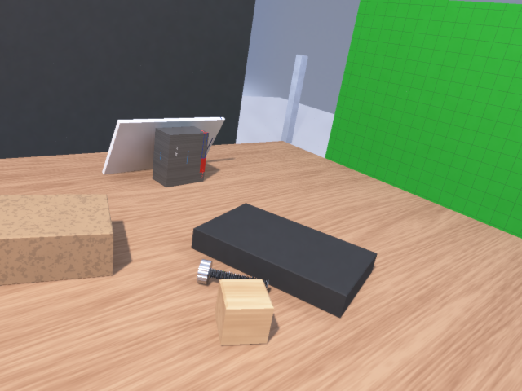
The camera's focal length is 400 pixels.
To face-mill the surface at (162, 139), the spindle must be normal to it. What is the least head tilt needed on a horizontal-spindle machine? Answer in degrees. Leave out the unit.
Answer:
0
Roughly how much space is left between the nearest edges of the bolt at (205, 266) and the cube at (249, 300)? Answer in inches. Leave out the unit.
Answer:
0.9
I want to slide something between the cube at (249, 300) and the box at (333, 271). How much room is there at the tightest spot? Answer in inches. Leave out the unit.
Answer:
1.6
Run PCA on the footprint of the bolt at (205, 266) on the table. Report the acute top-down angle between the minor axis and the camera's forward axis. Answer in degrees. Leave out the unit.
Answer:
7
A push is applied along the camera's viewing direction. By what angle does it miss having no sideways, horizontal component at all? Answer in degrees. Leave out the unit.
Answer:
69
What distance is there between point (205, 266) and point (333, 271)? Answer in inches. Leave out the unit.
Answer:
4.2
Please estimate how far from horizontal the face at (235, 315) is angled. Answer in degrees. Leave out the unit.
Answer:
90
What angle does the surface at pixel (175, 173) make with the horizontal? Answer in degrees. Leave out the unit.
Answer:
90
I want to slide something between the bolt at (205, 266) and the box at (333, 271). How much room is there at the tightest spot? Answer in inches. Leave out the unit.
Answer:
0.4
